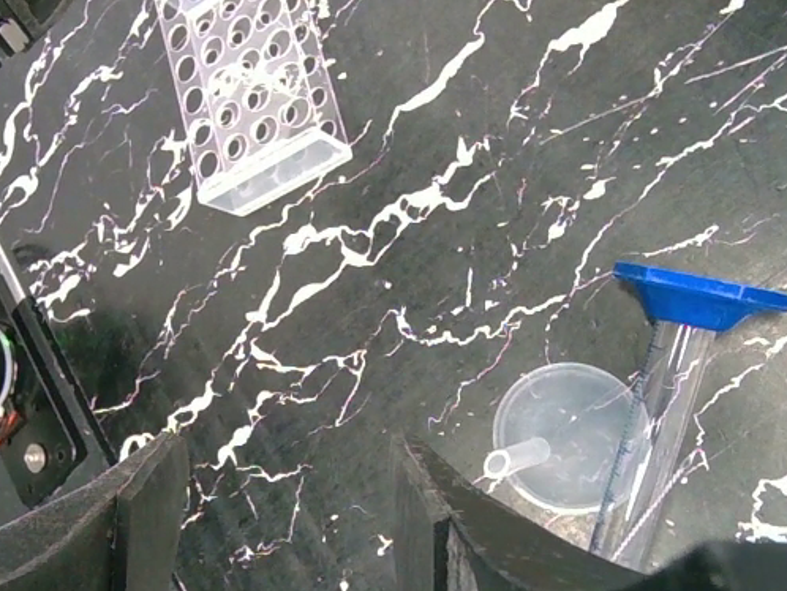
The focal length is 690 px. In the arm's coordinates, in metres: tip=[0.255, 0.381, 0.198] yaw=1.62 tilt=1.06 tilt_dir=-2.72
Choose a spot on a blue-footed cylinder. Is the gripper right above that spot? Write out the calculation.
Blue-footed cylinder: pixel (699, 294)
Where the gripper would land: (517, 432)
Gap right in the picture ~ 0.075 m
Gap up in the picture ~ 0.045 m
Picture right, in the arm's axes = (cos(yaw), sin(yaw)) = (cos(1.62), sin(1.62)) = (-0.049, 0.999)
Picture up, in the arm's axes = (-sin(yaw), cos(yaw)) = (-0.999, -0.049)
Move = gap right * picture right + gap up * picture up = 0.075 * (-0.049, 0.999) + 0.045 * (-0.999, -0.049) = (-0.049, 0.073) m
Goal = tip + move = (0.255, 0.381) + (-0.049, 0.073) = (0.206, 0.454) m
Length of the move = sqrt((-0.049)**2 + 0.073**2) = 0.088 m
Lined up (within 0.02 m)? 0.088 >= 0.02, so no
